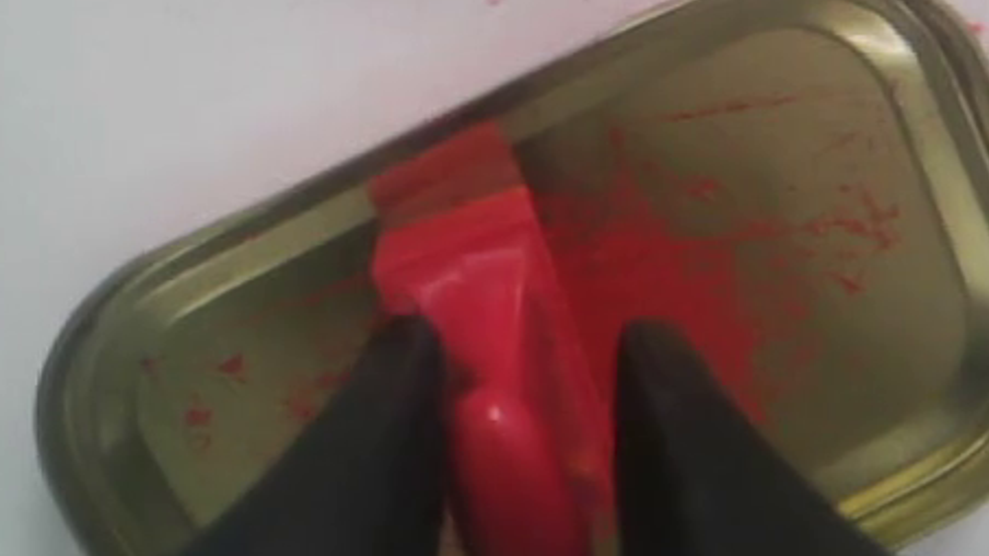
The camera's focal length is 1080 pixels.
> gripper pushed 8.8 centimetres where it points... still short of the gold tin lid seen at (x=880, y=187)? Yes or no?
No.
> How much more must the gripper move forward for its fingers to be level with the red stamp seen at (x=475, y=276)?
12 millimetres.
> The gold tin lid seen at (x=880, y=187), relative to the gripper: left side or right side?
Right.
